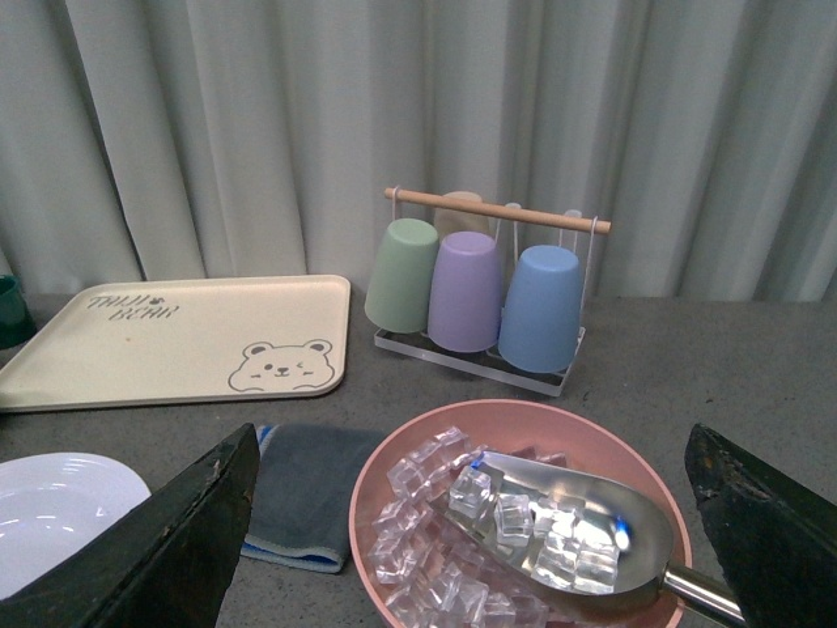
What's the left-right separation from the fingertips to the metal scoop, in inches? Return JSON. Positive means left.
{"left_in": -4.5}
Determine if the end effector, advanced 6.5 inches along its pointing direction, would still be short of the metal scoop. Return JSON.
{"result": false}
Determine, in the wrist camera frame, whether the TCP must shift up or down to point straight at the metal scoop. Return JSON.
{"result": "down"}
